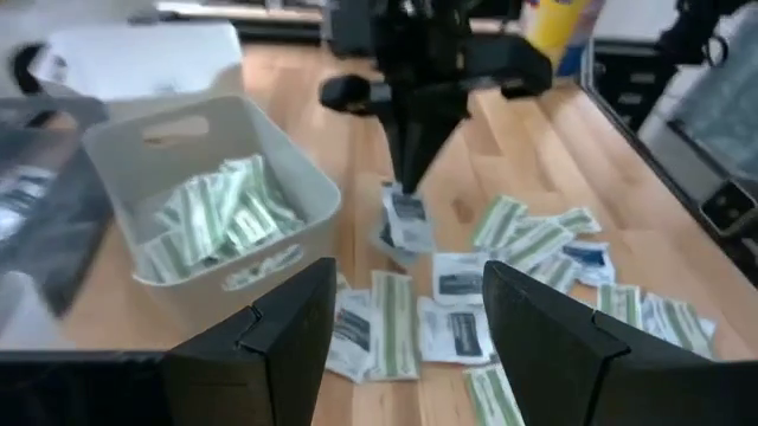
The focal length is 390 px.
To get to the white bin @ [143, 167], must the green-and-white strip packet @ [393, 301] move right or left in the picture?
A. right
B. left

B. left

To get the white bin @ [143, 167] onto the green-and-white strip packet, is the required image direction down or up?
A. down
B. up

A. down

